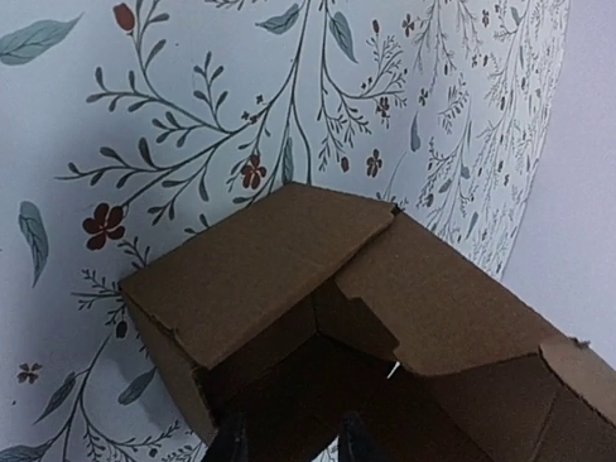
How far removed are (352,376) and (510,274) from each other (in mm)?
457

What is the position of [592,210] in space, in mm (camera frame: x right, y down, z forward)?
(408, -24, 525)

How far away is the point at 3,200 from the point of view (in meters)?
0.119

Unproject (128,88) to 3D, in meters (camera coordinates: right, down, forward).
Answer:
(-0.065, -0.051, 0.140)

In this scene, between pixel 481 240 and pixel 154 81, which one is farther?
pixel 481 240

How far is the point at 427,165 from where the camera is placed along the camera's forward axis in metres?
0.317

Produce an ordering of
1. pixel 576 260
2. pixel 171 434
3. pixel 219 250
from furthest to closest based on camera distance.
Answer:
1. pixel 576 260
2. pixel 171 434
3. pixel 219 250

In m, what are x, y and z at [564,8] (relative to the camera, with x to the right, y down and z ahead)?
(0.412, -0.344, 0.535)

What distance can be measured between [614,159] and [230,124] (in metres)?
0.583

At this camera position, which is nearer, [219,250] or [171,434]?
[219,250]

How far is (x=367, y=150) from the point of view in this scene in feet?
0.838

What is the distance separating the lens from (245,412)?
0.220 meters

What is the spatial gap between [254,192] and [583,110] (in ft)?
1.906

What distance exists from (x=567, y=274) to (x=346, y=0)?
1.703 feet

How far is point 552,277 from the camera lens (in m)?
0.554

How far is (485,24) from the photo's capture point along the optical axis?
330mm

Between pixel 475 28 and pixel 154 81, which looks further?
pixel 475 28

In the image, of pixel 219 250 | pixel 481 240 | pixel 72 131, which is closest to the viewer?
pixel 72 131

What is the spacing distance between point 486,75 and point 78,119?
350mm

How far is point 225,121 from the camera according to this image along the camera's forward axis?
0.578 ft

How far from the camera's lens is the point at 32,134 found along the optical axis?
0.120 m

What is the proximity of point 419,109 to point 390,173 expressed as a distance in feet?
0.170

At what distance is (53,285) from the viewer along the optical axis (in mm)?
142
